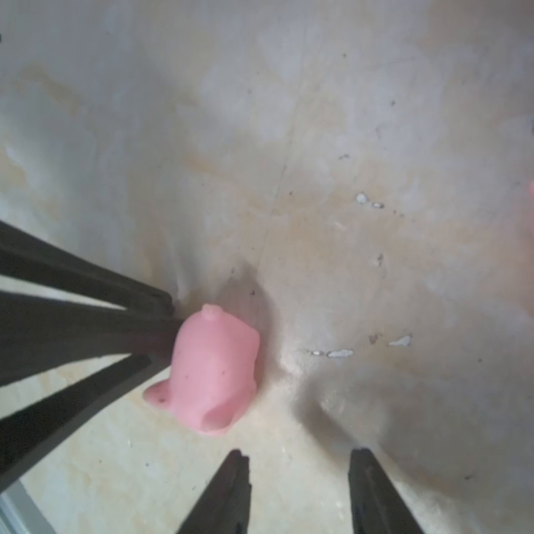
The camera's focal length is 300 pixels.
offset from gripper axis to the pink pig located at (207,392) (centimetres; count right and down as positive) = -3.7, -1.2
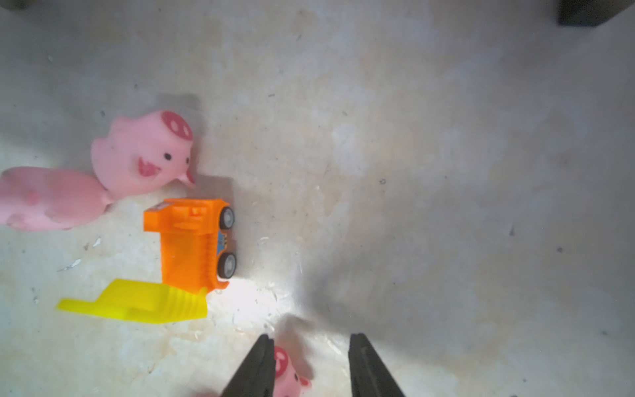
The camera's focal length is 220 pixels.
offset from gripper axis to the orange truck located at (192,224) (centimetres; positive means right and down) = -5.5, -4.1
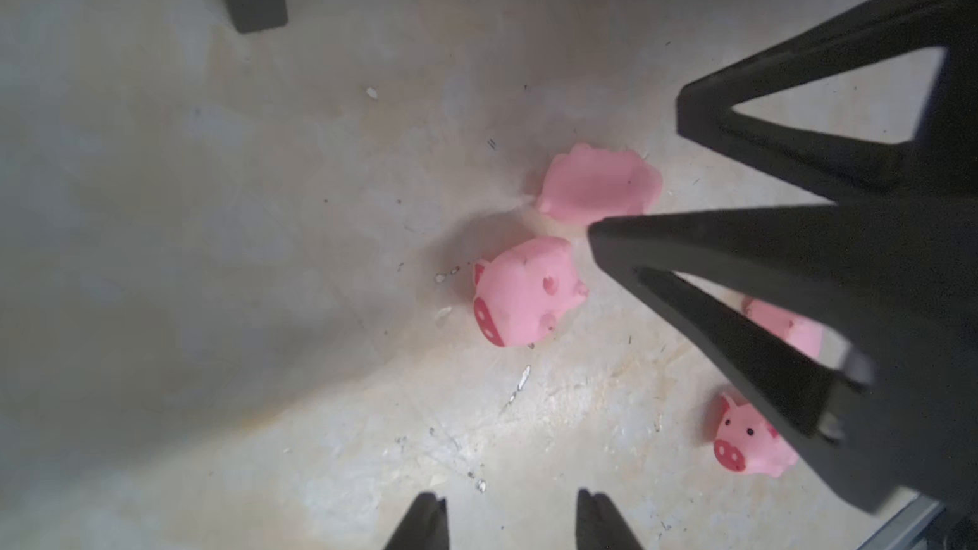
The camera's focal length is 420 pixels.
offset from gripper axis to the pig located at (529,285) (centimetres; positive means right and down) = 1.1, -1.8
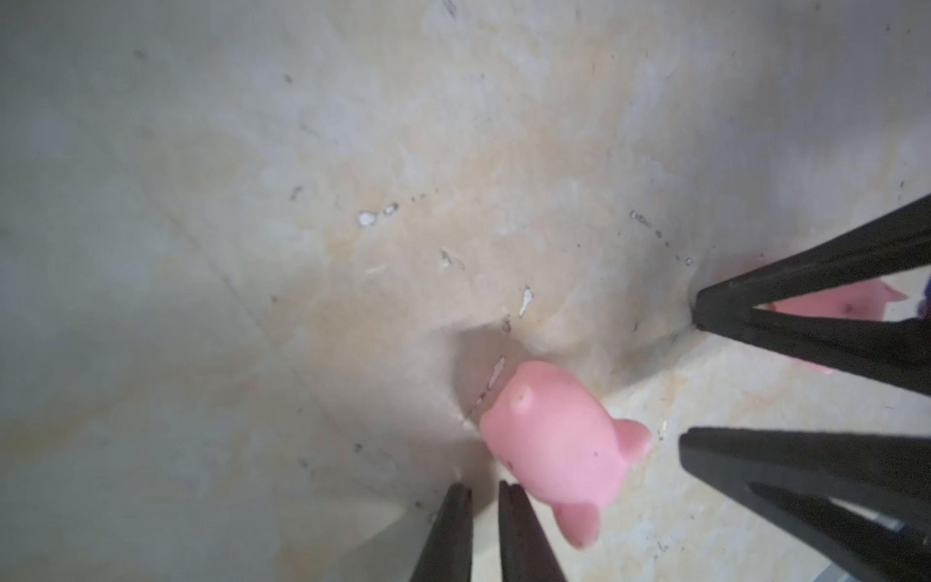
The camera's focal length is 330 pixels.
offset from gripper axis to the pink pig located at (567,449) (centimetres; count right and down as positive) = 2.1, -2.8
